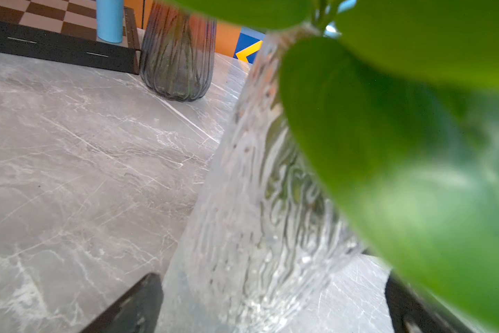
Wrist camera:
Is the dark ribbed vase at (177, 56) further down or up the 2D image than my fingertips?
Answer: The dark ribbed vase at (177, 56) is further up in the 2D image.
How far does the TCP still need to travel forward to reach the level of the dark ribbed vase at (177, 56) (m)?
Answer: 0.277 m in the pointing direction.
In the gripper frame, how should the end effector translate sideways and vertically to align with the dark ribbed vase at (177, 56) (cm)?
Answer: It's 13.4 cm left and 5.4 cm up.
